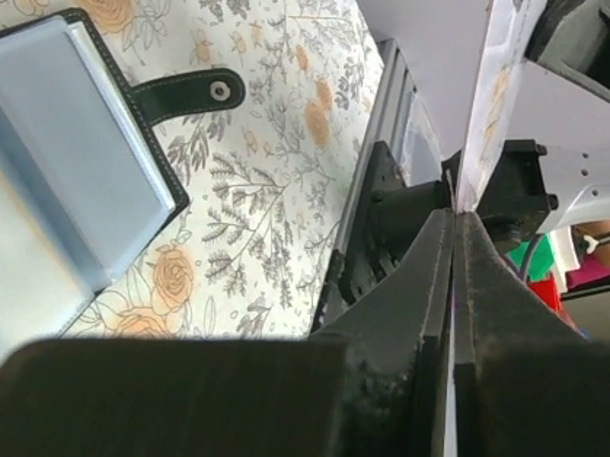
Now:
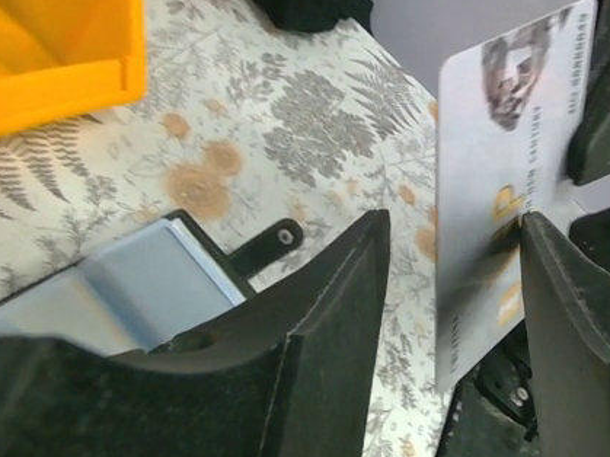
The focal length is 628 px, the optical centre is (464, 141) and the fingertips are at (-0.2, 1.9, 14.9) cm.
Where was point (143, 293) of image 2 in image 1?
[35, 122]
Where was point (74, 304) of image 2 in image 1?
out of view
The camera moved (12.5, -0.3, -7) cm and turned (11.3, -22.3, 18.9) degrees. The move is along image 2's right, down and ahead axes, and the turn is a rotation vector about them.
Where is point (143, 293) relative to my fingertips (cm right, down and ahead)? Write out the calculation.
Same point in image 1: (35, 122)
Lens distortion: small
Corrected for the turn = (35, 122) rotated by (-11.3, 22.3, -18.9) degrees = (353, 326)
Shift in x = 353 - 143 = 210 px
Pixels from centre = 353 - 464 = -111 px
Depth = (focal length · move right - pixels from centre · move ahead) / shift = (628 · 12.5 - (-111) · (-7)) / 210 = (7850 - 777) / 210 = 7073 / 210 = 33.7 cm
Right of the camera ≈ -17.4 cm
Down from the camera ≈ 8.2 cm
From the fingertips = (right, down, depth) - fingertips = (-17.4, 8.2, 33.7) - (-0.2, 1.9, 14.9) = (-17.2, 6.3, 18.8) cm
Between the fingers? no
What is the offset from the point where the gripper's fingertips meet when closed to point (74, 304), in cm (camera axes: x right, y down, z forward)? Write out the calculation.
Same point in image 1: out of view, so can't triangulate
Depth ≈ 30.3 cm
Right of the camera ≈ -19.1 cm
Down from the camera ≈ 8.0 cm
From the fingertips = (right, down, depth) - fingertips = (-19.1, 8.0, 30.3) - (-0.2, 1.9, 14.9) = (-18.9, 6.1, 15.4) cm
Between the fingers? no
